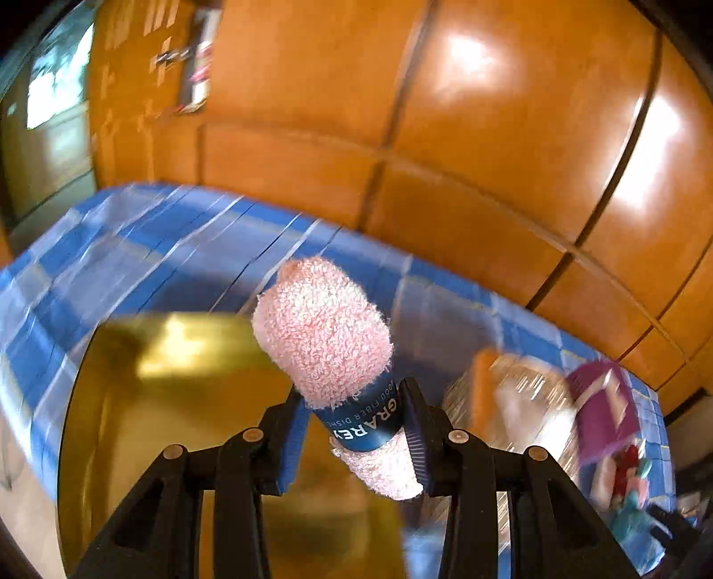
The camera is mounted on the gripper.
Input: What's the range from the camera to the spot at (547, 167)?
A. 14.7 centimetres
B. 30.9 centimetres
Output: B
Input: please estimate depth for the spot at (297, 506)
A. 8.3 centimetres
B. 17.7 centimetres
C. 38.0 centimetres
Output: B
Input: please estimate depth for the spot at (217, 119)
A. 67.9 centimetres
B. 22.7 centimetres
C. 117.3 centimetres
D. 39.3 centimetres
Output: D
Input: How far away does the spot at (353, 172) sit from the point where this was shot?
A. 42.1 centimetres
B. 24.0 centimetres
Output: A
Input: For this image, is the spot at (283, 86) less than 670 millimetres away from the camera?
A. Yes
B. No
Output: A
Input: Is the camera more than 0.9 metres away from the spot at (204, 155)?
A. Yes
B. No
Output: B
